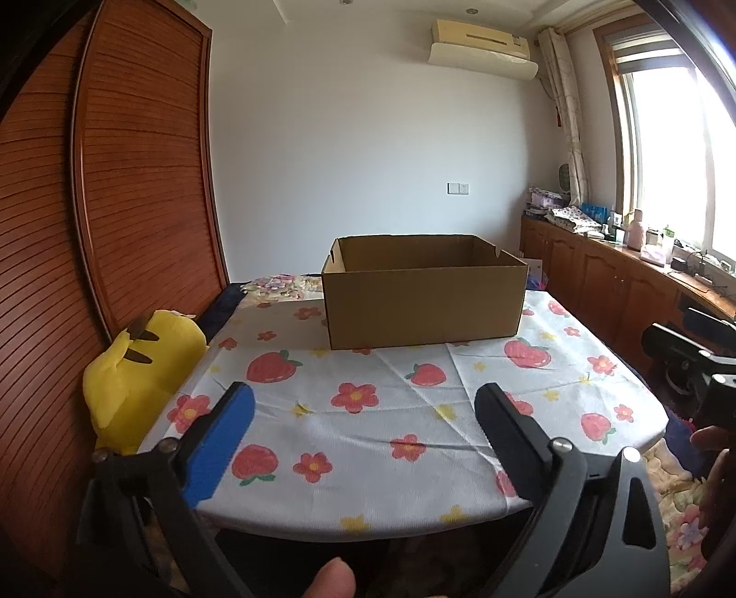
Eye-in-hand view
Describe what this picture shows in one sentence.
A gripper camera looks across a table with a strawberry-and-flower patterned cloth and an open cardboard box, in a room with a wooden wardrobe, a window and a wall-mounted air conditioner.
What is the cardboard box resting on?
The cardboard box is on the table covered with a patterned cloth.
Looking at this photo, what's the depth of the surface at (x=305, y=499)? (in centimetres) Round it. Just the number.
20
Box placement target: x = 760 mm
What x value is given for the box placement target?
The box placement target has an x value of 760 mm.
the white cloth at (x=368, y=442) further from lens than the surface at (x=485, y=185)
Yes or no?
no
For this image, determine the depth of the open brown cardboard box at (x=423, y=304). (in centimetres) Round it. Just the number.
39
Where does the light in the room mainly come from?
Bright daylight from the window on the right
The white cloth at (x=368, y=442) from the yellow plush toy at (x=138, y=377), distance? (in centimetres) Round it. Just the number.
52
